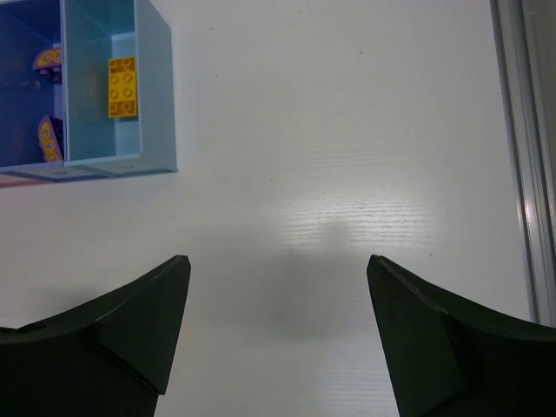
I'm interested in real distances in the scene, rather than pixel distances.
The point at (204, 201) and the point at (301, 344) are 17 centimeters apart.
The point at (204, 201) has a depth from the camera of 36 centimeters.
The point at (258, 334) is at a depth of 34 centimeters.
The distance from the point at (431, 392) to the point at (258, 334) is 27 centimeters.
